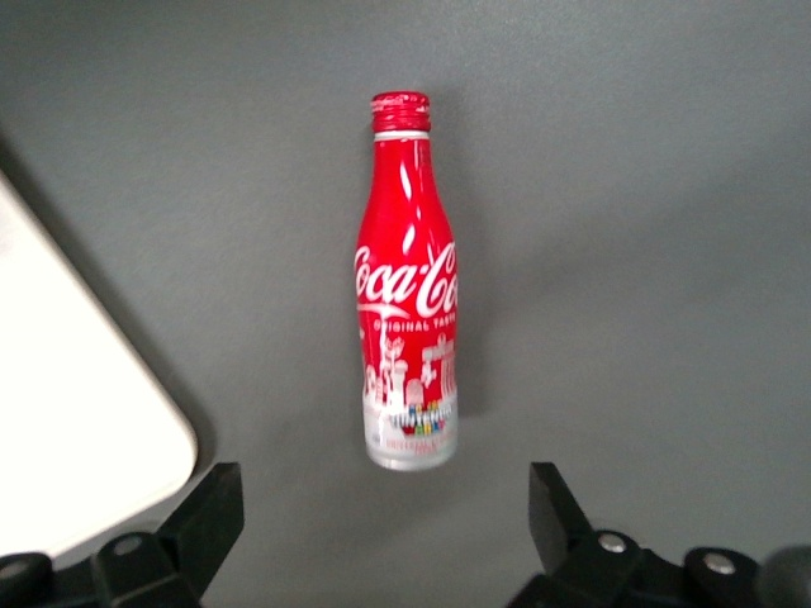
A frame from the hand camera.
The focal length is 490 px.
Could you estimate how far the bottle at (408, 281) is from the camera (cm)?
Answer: The depth is 22.7 cm.
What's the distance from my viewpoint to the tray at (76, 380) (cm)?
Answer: Maybe 29.4 cm.
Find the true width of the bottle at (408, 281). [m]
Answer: About 0.050 m across.
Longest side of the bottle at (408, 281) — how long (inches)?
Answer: It's about 7.3 in long.
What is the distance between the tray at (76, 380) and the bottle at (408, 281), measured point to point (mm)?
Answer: About 221 mm, straight-line.
